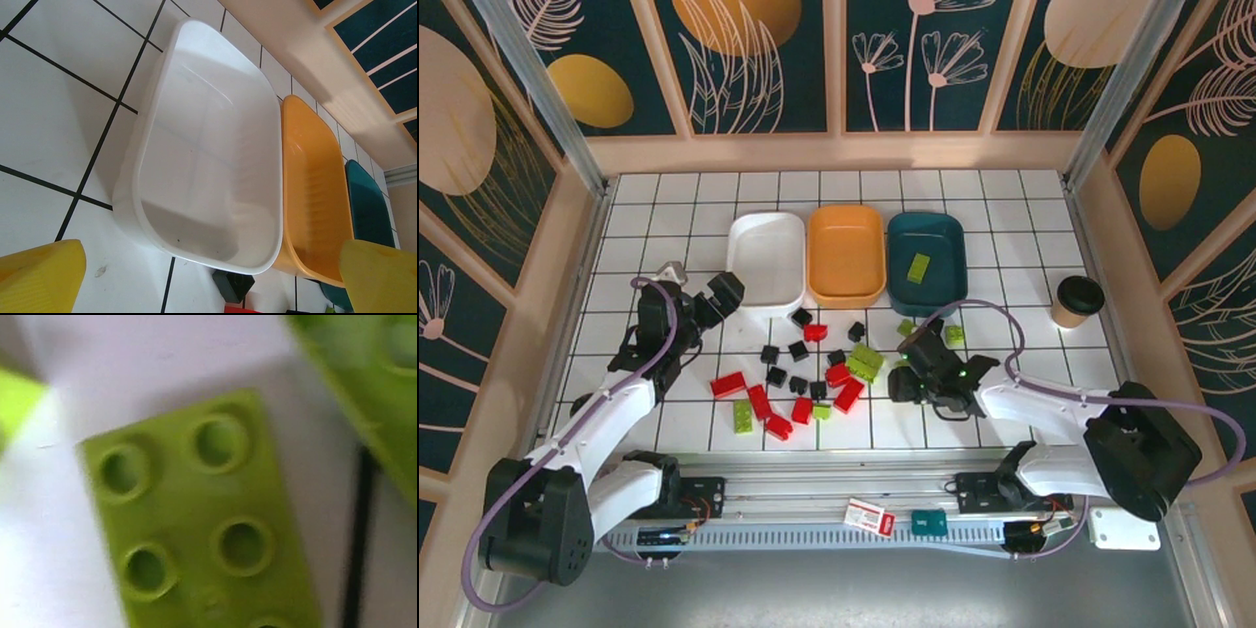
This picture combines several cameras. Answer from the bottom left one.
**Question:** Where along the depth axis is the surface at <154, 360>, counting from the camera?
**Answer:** 10.5cm

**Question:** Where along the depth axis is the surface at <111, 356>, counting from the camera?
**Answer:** 10.7cm

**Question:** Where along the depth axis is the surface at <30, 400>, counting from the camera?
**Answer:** 10.9cm

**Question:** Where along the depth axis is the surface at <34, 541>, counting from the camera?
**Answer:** 11.0cm

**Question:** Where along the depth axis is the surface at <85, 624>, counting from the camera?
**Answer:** 10.7cm

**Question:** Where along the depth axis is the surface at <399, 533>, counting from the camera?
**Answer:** 9.4cm

